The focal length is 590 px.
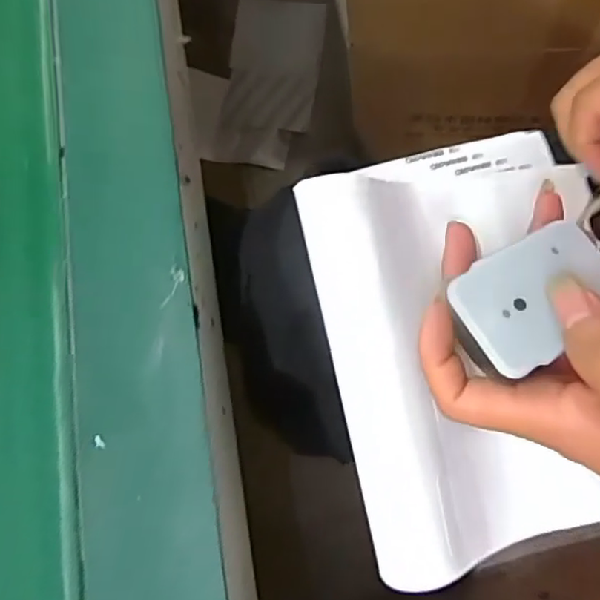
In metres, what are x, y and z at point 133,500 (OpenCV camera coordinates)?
(-0.064, 0.076, 0.258)

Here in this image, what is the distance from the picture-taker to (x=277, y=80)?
42.13 inches

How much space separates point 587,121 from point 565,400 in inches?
5.43

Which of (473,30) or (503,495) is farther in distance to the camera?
(473,30)

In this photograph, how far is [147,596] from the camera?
25.6 centimetres

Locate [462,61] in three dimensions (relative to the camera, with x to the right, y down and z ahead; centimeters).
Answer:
(19.0, -27.8, 63.7)

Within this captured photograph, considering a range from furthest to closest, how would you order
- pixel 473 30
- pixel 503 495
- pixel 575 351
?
pixel 473 30, pixel 503 495, pixel 575 351

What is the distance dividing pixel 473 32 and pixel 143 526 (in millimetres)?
561

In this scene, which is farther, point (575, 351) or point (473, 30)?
point (473, 30)

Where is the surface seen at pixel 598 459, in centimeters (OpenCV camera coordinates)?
(11.1, 5.7, 21.8)

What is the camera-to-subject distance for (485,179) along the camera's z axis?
294 mm

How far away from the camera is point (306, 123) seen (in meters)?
1.026

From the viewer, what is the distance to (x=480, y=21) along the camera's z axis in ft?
1.877

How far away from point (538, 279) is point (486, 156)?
9.5 cm

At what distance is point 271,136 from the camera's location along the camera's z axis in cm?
102.0

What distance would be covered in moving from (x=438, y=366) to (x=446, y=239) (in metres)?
0.061

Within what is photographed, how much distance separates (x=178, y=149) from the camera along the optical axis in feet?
0.951

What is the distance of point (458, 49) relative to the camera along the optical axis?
616 mm

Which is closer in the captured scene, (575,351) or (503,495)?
(575,351)

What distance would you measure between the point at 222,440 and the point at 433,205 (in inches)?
5.74

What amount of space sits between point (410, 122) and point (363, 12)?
0.241 meters

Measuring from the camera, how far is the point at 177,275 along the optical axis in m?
0.266

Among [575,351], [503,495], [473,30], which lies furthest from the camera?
[473,30]
